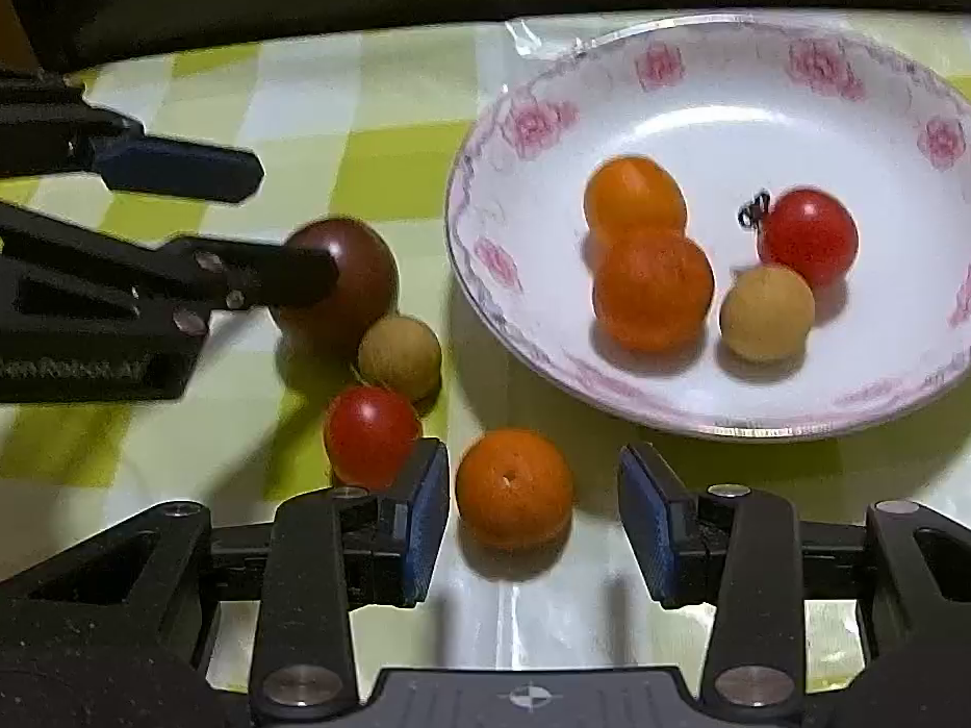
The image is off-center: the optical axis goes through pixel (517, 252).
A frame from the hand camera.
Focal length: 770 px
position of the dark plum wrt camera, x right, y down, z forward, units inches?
(-2.2, 0.1, 8.8)

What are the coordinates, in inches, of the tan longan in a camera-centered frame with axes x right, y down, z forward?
(2.5, 0.4, 8.0)

